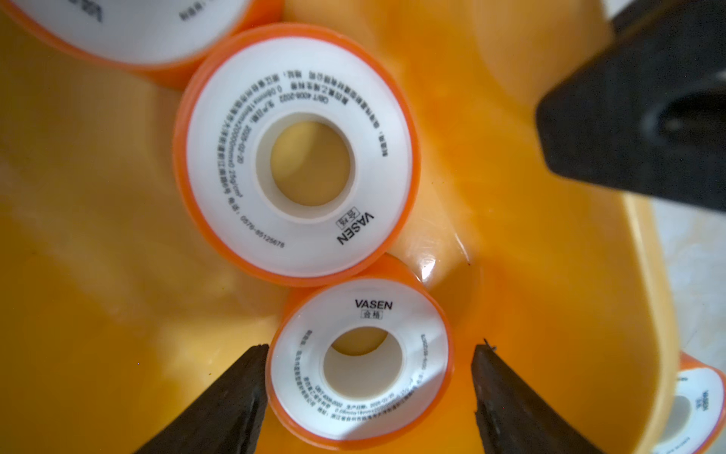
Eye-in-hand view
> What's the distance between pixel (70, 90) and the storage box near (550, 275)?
17 centimetres
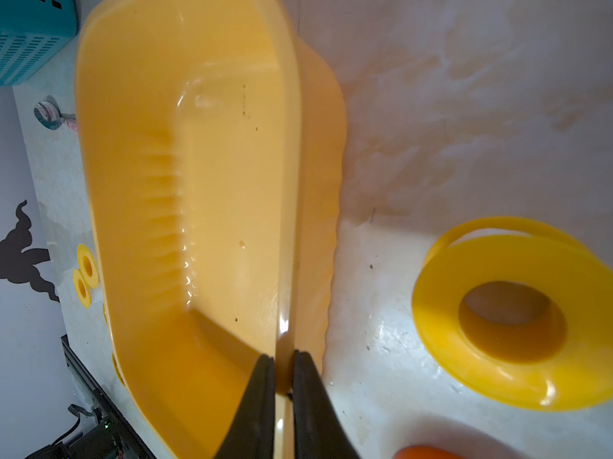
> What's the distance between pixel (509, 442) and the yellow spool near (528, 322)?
6 centimetres
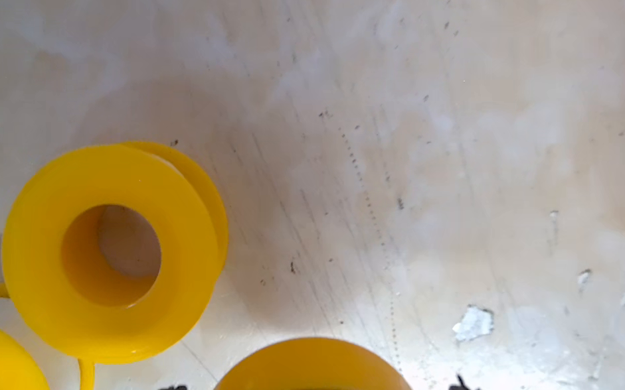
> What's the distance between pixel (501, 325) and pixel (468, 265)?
2 centimetres
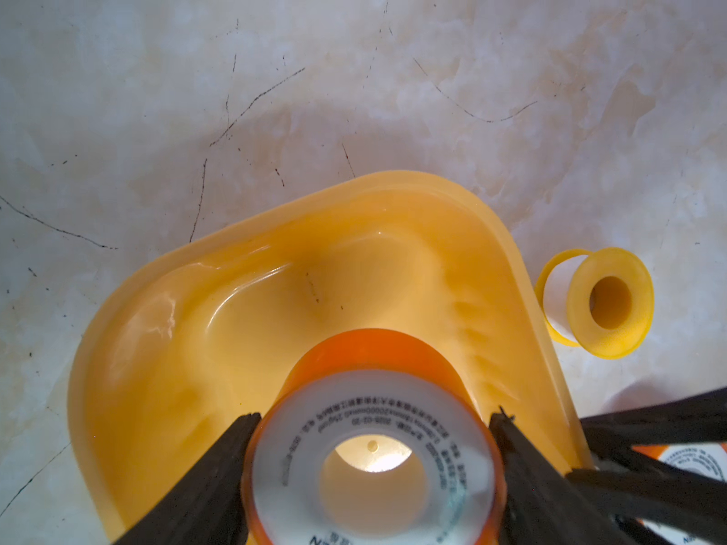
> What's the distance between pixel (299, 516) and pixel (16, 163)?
20 centimetres
